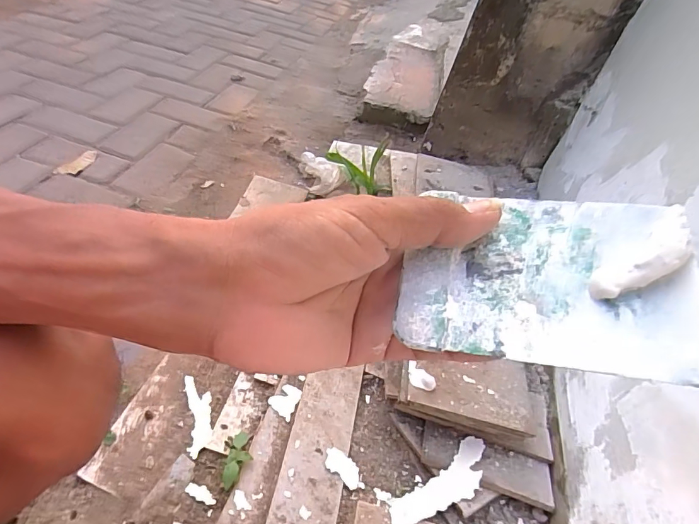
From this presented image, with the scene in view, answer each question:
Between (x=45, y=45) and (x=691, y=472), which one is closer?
(x=691, y=472)

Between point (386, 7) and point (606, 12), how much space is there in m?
1.520

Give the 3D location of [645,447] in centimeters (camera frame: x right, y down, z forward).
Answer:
(26.6, 16.8, 42.2)

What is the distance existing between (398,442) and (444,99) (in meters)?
0.736

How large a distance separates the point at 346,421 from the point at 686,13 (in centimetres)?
75.1

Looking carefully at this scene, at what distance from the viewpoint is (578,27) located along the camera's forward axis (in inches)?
32.05

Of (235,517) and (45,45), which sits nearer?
(235,517)

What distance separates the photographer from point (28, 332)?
203mm

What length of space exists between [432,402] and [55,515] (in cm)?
44.9

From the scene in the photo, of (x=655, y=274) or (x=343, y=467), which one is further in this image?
(x=343, y=467)

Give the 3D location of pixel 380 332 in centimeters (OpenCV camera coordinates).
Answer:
(1.3, 3.1, 19.1)

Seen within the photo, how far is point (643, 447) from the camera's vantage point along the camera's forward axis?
1.392 ft

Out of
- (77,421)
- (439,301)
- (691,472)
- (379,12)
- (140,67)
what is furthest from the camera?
(379,12)

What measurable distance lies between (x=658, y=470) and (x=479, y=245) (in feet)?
1.144

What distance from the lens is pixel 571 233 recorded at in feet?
0.619

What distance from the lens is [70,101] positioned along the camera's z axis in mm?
1052

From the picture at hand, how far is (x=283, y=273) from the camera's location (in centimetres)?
15.1

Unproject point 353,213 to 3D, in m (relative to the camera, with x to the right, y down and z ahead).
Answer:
(0.001, -0.018, 0.160)

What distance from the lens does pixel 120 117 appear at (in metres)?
1.064

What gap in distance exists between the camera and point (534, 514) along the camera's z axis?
52.8 centimetres

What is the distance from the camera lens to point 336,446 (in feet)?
1.747

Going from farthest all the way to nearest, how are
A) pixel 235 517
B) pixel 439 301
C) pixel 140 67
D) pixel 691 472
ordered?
pixel 140 67, pixel 235 517, pixel 691 472, pixel 439 301

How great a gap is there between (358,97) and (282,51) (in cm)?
48.1
